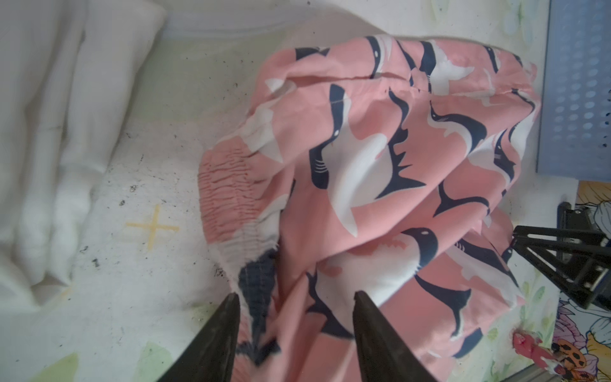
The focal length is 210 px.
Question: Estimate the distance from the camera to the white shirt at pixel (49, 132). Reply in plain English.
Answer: I'd estimate 11.8 cm.

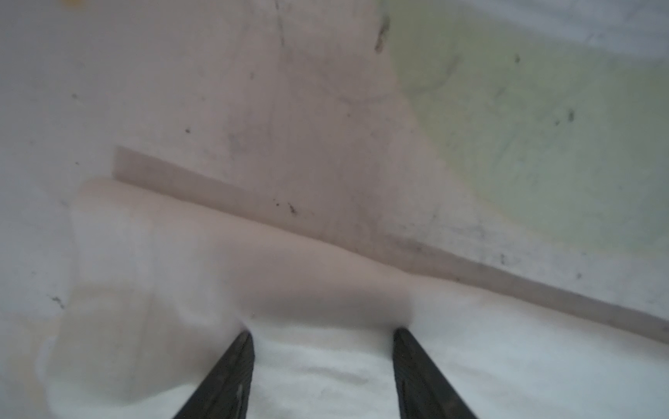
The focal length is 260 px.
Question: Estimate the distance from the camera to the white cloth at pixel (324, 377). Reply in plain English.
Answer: I'd estimate 10.4 cm.

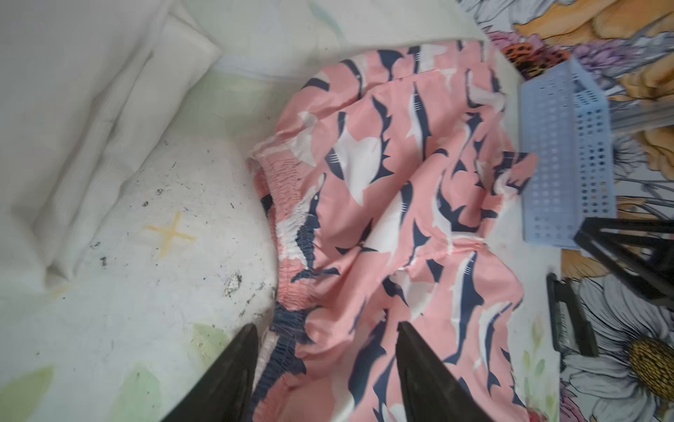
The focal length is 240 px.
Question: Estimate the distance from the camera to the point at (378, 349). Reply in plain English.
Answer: I'd estimate 19.5 cm.

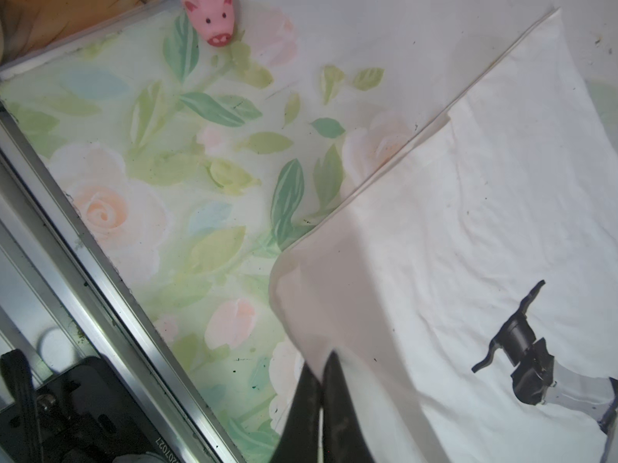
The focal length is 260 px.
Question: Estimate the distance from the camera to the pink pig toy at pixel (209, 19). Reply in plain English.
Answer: I'd estimate 17.5 cm.

